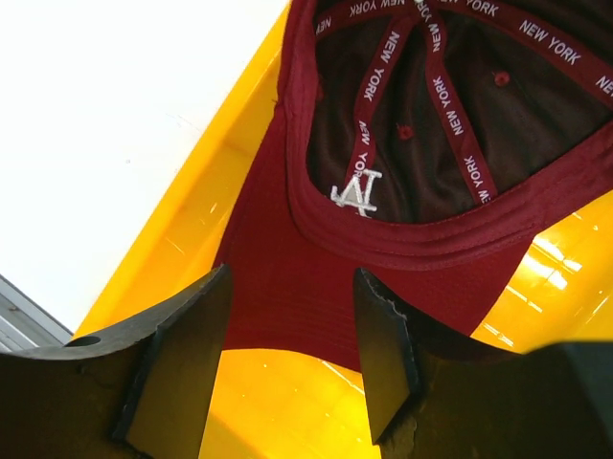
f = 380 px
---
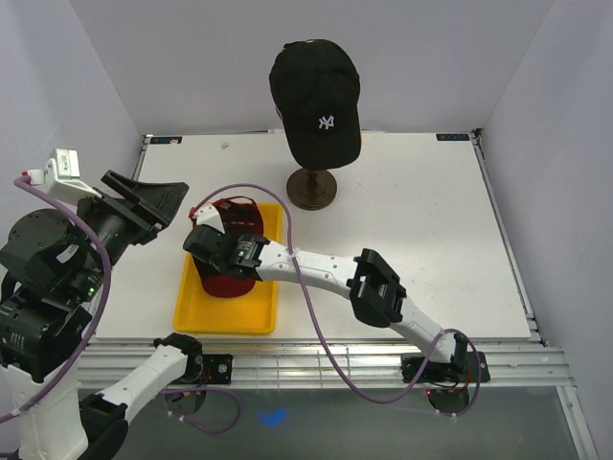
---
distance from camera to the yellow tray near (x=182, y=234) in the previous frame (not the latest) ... 0.218 m
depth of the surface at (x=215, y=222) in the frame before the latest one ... 0.247 m
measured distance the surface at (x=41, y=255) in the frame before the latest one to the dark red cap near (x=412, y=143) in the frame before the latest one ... 0.279 m
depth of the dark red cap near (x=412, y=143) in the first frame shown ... 0.221 m
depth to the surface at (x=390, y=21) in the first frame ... 0.216 m
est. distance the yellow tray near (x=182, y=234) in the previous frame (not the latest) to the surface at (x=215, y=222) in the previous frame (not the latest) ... 0.033 m
